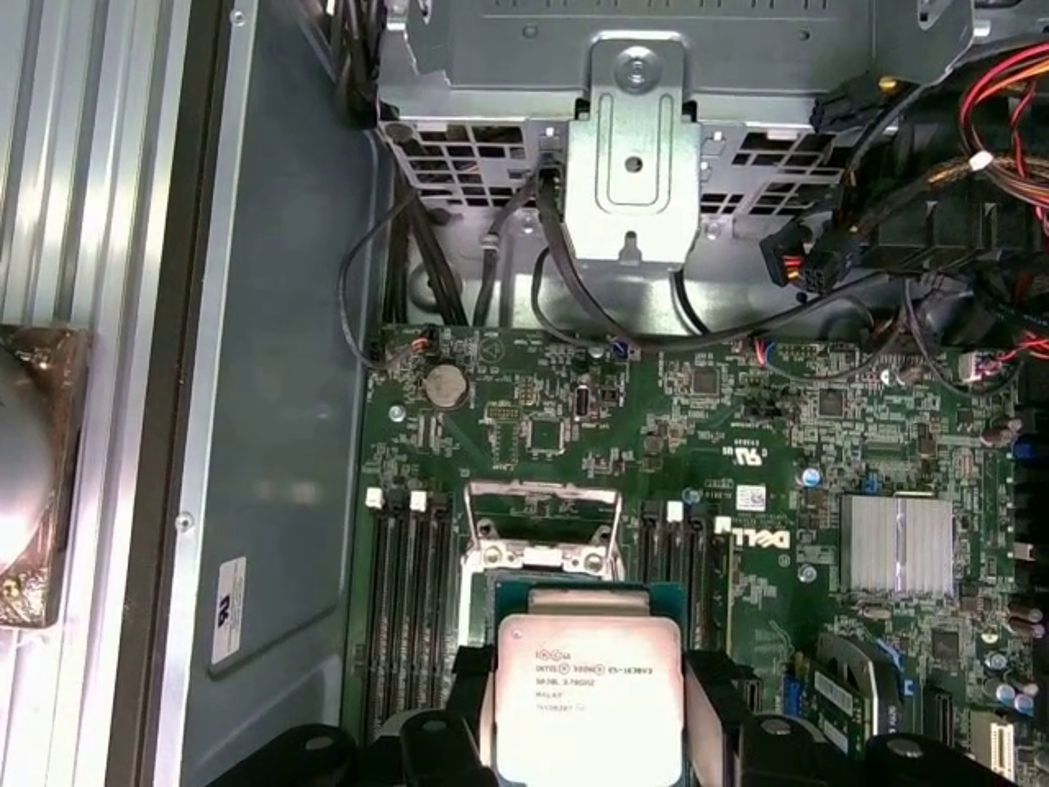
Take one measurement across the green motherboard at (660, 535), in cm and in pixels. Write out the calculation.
True size ≈ 30.2 cm
Edge pixels: (355, 531), (1011, 541)
Apparent size = √((1011 − 355)² + (541 − 531)²) = 656 px
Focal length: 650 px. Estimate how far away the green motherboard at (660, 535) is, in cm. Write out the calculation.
Distance = focal length × true size / apparent size = 650 × 30.2 / 656 = 29.9 cm
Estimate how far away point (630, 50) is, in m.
0.237
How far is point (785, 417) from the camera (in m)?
0.302
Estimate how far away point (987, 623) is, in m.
0.291
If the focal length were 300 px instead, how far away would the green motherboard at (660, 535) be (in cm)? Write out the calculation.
Distance = focal length × true size / apparent size = 300 × 30.2 / 656 = 13.8 cm
